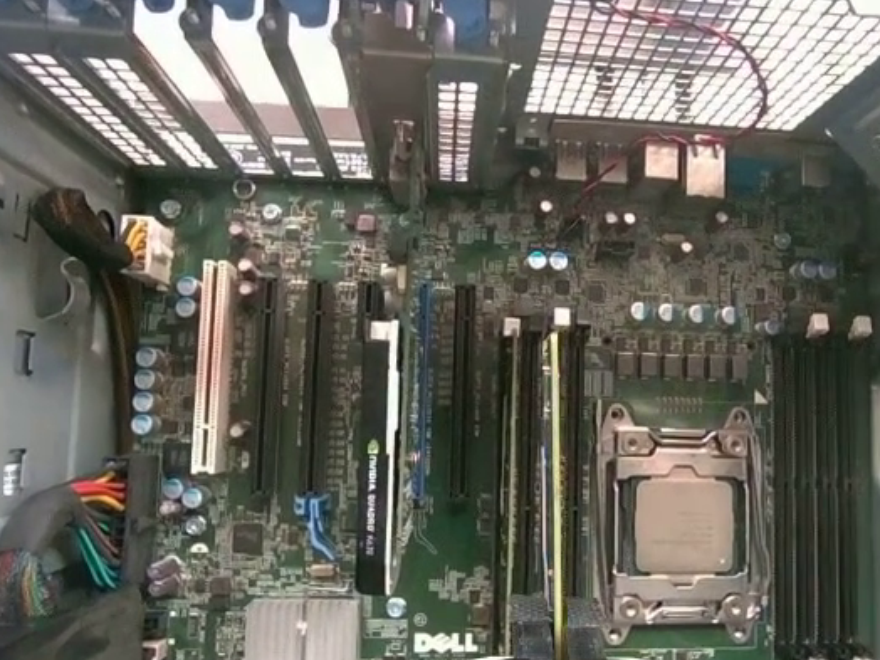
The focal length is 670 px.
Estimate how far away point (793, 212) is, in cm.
30.9
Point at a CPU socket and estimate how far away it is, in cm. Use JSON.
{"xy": [679, 518], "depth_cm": 28.4}
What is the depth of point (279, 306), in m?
0.275
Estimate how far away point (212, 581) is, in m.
0.268
